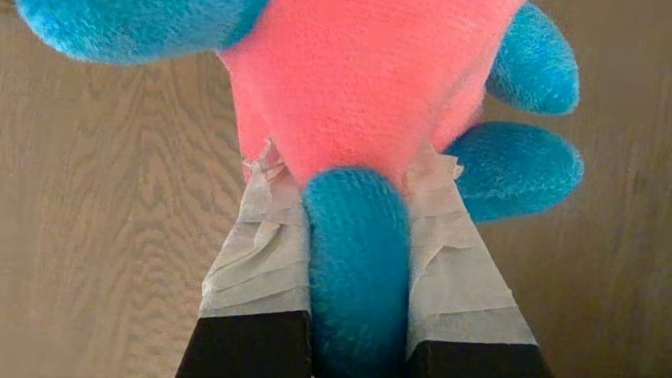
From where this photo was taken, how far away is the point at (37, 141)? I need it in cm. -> It's 55.0 cm away.
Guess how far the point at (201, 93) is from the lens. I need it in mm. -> That's 550 mm.
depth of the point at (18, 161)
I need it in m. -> About 0.551 m.
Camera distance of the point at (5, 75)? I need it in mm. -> Close to 541 mm.
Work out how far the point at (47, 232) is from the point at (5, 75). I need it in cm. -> ~18.0 cm
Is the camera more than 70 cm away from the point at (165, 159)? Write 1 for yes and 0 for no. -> 0
